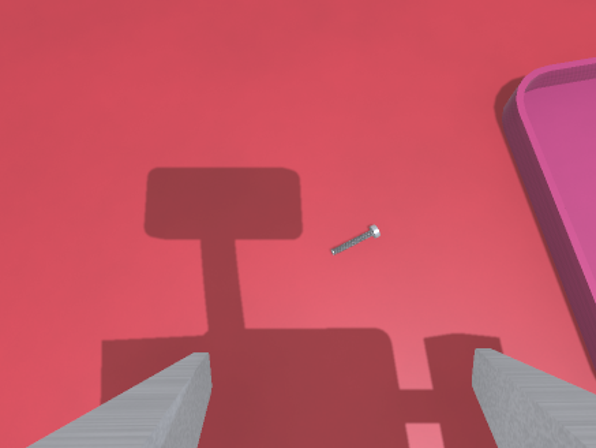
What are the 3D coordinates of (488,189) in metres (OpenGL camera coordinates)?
(0.088, 0.016, -0.187)

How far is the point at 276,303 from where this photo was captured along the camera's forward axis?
0.578 ft

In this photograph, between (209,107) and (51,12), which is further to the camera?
(51,12)

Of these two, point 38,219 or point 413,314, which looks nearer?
point 413,314

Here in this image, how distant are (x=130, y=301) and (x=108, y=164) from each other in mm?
68

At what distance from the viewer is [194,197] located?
19.4cm

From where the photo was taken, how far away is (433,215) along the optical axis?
18.5 cm

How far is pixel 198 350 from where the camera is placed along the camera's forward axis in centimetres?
17.2

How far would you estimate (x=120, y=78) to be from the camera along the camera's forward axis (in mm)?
219

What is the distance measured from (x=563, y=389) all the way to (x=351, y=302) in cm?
8.1

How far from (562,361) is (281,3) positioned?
0.22 metres

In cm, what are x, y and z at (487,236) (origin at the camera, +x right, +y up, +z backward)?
(8.4, -0.6, -18.0)

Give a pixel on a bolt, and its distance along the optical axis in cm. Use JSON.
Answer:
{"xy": [358, 239], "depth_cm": 17.9}

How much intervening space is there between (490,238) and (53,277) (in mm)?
192

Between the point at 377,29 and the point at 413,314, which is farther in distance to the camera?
the point at 377,29

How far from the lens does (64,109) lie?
0.21 meters

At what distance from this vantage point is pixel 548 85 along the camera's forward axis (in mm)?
198

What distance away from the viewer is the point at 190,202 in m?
0.19
